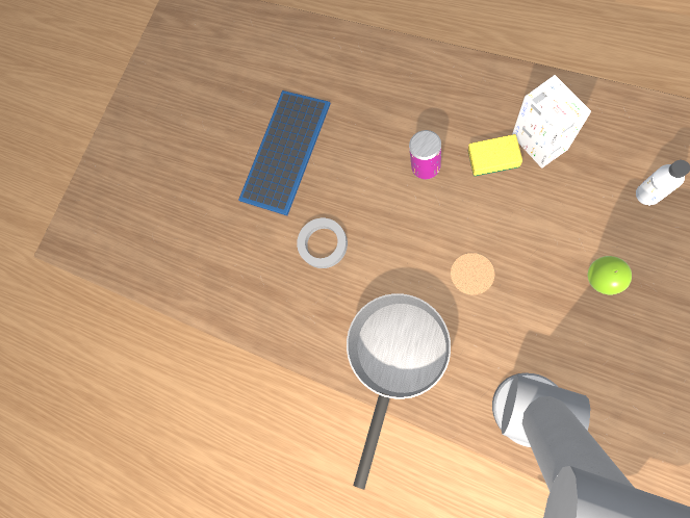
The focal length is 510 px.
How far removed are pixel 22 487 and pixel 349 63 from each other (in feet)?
6.540

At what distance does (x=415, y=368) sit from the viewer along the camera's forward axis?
3.539ft

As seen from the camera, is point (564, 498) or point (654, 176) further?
point (654, 176)

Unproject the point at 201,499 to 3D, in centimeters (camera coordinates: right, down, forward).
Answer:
(-51.8, 86.8, 182.5)

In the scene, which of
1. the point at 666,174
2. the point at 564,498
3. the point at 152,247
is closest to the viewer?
the point at 564,498

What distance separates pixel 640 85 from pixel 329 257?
4.802 ft

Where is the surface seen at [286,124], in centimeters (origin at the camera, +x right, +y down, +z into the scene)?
(-14.3, -33.0, 123.5)

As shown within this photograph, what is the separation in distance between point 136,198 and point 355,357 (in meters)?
0.698

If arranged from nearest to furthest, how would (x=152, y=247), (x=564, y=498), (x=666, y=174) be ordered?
(x=564, y=498) → (x=666, y=174) → (x=152, y=247)

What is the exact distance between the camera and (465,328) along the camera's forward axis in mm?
1083

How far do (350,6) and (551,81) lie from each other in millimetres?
1426

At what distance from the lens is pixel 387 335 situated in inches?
43.41

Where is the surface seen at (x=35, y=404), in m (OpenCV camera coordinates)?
(-1.246, 0.585, 2.011)

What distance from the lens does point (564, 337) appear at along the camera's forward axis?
104.7 cm

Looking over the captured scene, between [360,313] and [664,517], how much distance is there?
0.646 m

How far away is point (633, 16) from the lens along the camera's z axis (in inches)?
75.94

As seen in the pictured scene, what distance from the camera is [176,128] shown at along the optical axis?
1306 mm

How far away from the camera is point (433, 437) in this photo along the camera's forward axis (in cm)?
174.0

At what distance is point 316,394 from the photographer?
183.4 centimetres

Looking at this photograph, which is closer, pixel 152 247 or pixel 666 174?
pixel 666 174

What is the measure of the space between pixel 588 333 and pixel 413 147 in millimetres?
516

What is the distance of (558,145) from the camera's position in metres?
1.030
